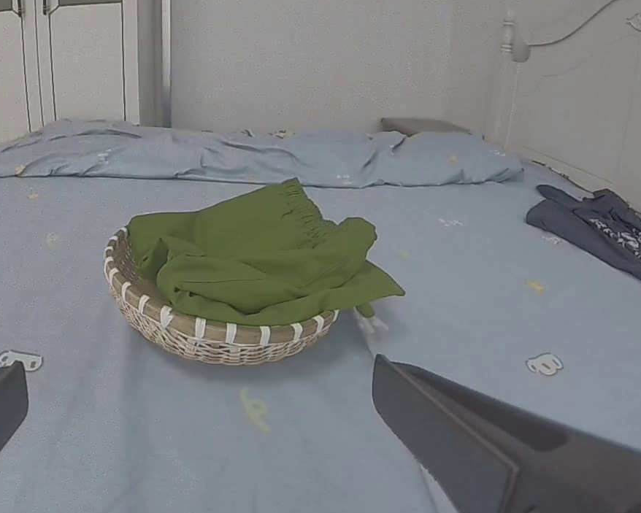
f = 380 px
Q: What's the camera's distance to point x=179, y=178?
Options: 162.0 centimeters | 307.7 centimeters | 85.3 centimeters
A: 85.3 centimeters
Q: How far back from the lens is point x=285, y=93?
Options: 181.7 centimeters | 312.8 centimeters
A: 181.7 centimeters
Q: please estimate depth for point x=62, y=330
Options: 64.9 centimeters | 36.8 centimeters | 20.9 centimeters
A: 36.8 centimeters
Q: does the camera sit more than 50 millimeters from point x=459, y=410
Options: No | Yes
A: Yes
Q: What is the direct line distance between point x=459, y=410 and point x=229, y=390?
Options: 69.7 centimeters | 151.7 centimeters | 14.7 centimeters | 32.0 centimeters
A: 32.0 centimeters
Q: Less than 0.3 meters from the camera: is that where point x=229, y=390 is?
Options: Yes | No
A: No
